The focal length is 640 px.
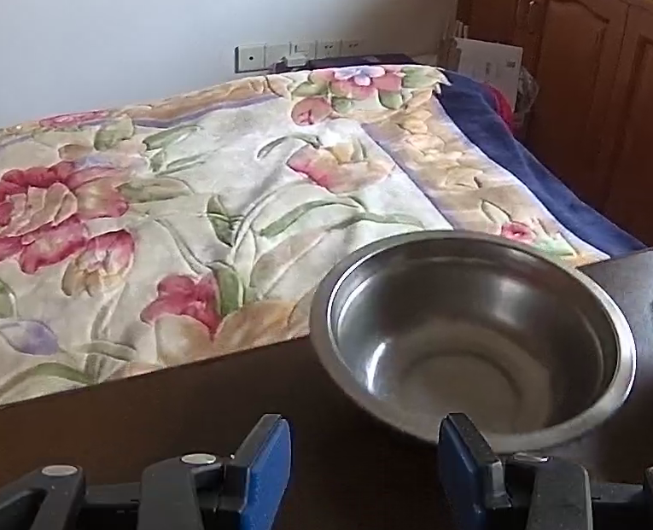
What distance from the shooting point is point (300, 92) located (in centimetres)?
113.4

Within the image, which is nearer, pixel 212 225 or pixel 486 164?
pixel 212 225

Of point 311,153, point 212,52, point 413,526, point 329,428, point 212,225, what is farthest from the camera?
point 212,52

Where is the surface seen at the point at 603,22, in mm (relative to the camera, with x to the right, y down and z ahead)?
(674, -605, 1383)

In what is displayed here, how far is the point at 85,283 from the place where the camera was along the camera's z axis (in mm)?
719

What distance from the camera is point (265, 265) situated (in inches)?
29.97

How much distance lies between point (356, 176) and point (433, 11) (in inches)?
51.47

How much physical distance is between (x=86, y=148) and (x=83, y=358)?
1.589 feet

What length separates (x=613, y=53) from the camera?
1.39m

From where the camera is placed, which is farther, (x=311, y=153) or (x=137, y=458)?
(x=311, y=153)

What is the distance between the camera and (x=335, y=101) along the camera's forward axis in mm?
1119

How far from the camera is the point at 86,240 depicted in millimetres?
786

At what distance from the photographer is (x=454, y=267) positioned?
0.28 meters

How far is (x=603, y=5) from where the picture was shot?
1367 millimetres

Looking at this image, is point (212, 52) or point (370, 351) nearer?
point (370, 351)

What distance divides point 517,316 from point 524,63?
5.422ft

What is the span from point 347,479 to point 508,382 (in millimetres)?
82

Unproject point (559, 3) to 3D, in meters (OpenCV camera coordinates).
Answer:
(0.612, -0.704, 1.520)

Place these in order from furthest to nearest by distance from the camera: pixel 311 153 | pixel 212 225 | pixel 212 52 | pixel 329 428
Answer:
1. pixel 212 52
2. pixel 311 153
3. pixel 212 225
4. pixel 329 428

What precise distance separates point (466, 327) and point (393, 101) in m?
0.91

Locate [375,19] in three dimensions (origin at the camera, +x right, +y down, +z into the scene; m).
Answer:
(0.148, -0.787, 1.930)

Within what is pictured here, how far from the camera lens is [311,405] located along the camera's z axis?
0.837 ft

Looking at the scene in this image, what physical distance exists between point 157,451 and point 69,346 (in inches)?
17.83
